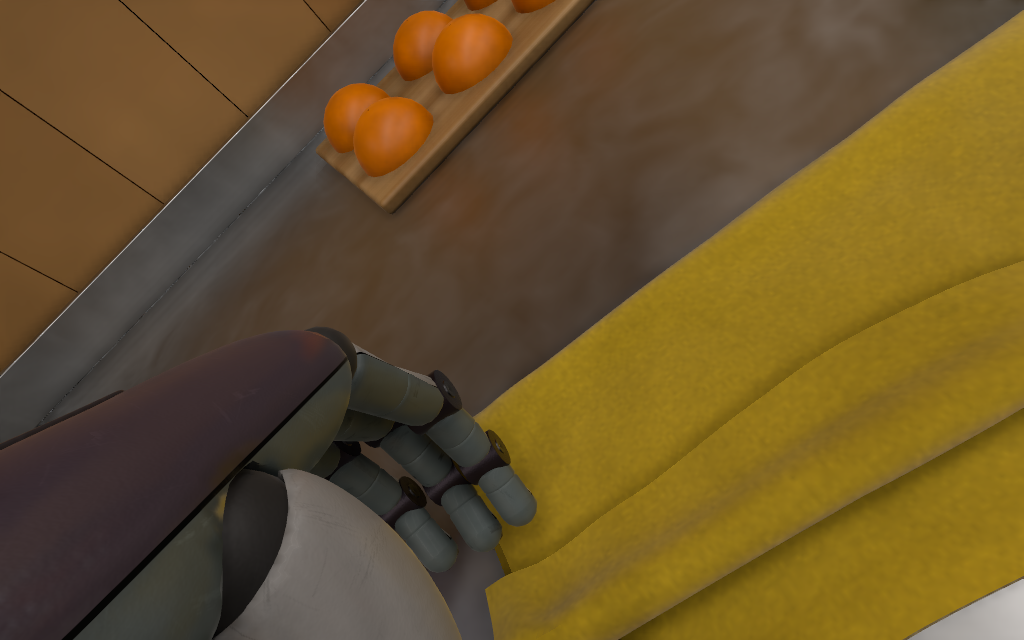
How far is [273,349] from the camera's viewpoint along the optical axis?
104mm

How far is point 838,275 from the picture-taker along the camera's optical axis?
20.3 cm

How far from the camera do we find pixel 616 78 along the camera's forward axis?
36.5cm

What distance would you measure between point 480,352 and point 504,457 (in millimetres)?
109

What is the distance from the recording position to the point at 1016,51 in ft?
0.68

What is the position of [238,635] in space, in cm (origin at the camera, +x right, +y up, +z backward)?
(-3.5, -4.0, -7.0)

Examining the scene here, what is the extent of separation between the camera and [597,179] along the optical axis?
320mm

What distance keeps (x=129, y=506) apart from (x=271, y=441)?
0.03m

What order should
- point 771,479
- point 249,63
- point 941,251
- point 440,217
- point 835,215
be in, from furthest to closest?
point 249,63 → point 440,217 → point 835,215 → point 941,251 → point 771,479

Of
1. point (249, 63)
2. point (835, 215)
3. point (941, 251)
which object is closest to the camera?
point (941, 251)

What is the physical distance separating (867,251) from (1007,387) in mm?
69

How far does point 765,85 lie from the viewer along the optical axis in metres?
0.29

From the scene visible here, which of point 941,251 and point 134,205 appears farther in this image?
point 134,205

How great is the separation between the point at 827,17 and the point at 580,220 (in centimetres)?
16.6

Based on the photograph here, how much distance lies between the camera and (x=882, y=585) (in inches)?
6.03

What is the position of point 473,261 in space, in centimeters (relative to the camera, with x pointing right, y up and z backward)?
(-2.4, 3.6, -34.2)

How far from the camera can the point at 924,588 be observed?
148mm

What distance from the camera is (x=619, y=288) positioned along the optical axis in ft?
0.88

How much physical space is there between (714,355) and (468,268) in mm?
172

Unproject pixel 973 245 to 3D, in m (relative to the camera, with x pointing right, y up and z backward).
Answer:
(0.154, 0.025, -0.183)

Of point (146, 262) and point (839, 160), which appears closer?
point (839, 160)

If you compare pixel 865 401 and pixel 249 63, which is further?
pixel 249 63

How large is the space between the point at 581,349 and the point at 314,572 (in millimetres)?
179
